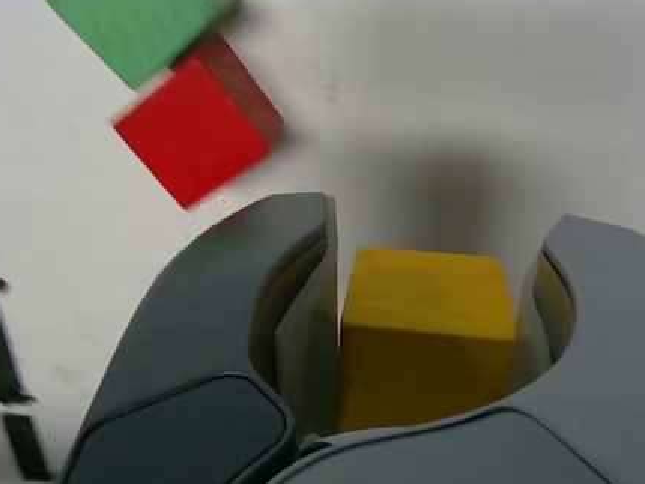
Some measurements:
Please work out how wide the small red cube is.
roughly 2.0 inches
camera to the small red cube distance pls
roughly 7.8 inches
